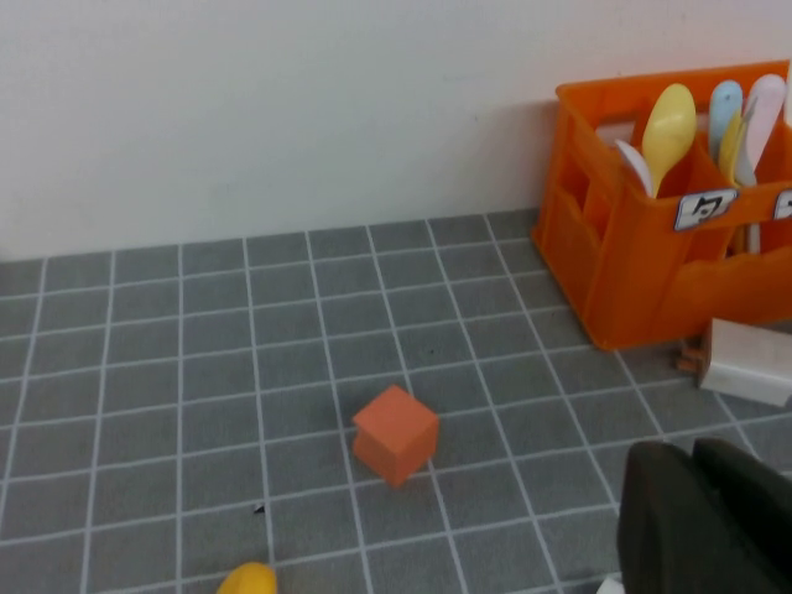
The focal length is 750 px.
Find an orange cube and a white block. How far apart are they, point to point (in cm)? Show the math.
Orange cube: pixel (396, 432), depth ~ 43.2 cm
White block: pixel (749, 364), depth ~ 48.9 cm
Gap in the image plane ~ 23.2 cm
Depth gap = 48.9 - 43.2 = 5.7 cm
Distance = sqrt(gap in the image plane**2 + depth gap**2) = sqrt(23.2**2 + 5.7**2) = 23.9 cm
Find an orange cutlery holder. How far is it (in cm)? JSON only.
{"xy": [618, 286], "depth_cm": 48.8}
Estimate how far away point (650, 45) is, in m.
0.557
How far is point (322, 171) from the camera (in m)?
0.584
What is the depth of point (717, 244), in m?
0.472
